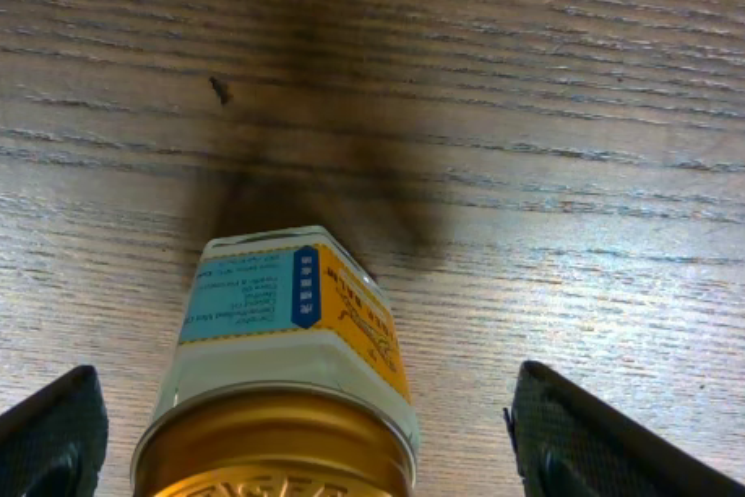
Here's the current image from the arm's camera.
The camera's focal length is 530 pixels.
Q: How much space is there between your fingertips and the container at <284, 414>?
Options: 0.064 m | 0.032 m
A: 0.032 m
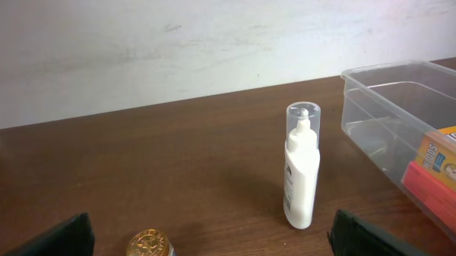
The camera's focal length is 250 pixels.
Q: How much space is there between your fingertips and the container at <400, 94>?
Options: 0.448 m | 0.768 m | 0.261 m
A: 0.448 m
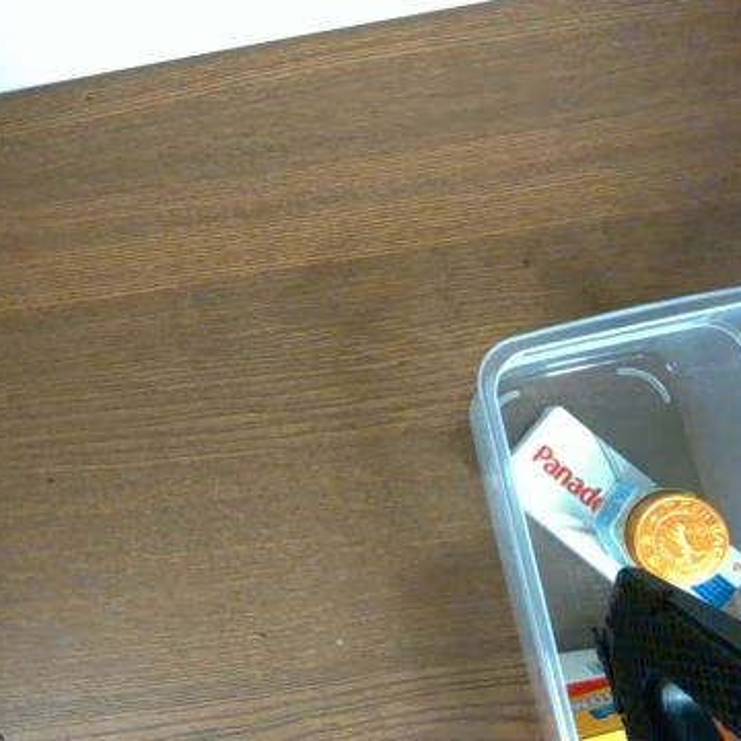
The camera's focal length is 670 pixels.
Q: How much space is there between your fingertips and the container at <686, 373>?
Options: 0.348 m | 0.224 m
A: 0.348 m
